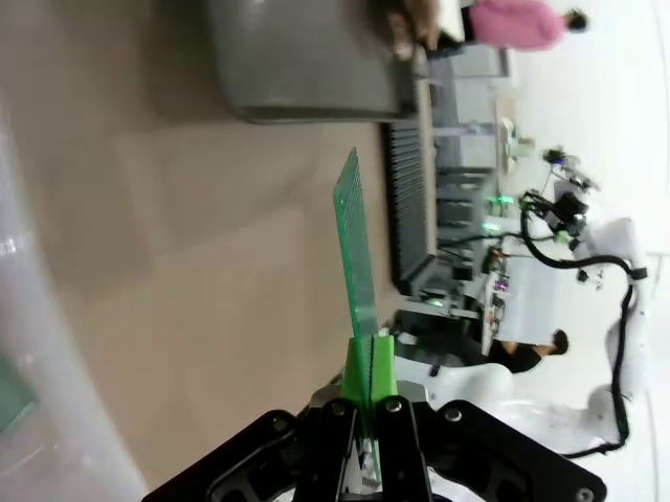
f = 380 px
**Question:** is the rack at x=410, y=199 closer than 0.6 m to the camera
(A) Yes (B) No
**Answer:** (B)

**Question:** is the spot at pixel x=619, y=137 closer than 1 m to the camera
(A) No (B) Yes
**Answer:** (A)

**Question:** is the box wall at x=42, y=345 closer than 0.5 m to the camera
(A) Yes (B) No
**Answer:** (A)

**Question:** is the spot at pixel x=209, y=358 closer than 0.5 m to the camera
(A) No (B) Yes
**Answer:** (B)

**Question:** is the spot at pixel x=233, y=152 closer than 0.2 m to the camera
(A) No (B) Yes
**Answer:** (A)

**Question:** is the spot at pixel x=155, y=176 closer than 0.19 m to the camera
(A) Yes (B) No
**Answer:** (B)

